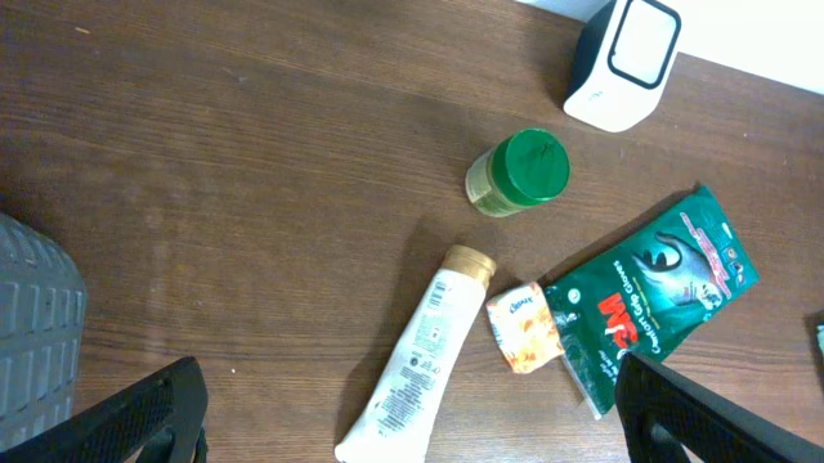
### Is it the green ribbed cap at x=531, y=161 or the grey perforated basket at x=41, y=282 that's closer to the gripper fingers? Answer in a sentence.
Of the green ribbed cap at x=531, y=161 and the grey perforated basket, the one the claw is nearest to is the grey perforated basket.

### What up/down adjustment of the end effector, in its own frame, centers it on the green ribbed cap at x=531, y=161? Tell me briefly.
Move the gripper 3.1 cm down.

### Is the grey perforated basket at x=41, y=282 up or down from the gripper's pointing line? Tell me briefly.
Move down.

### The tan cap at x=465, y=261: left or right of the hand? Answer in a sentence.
Relative to the end effector, the tan cap at x=465, y=261 falls on the right.

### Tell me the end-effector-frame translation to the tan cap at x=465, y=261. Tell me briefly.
You'd move 4.7 cm right, 11.5 cm down and 25.2 cm forward.

